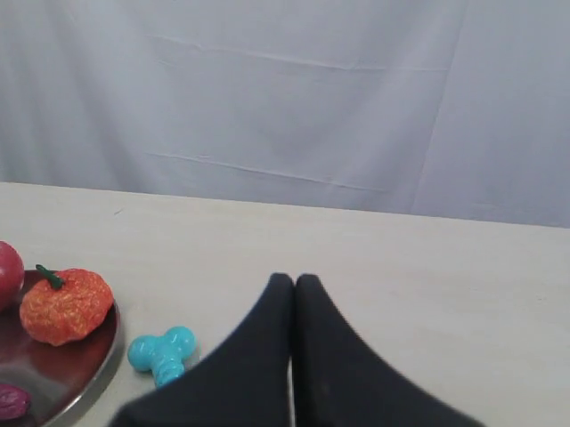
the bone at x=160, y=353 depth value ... 38.8 centimeters
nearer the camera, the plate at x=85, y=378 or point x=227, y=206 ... the plate at x=85, y=378
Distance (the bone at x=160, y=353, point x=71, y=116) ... 77.0 centimeters
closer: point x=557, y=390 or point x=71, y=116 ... point x=557, y=390
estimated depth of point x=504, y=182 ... 92.2 centimeters
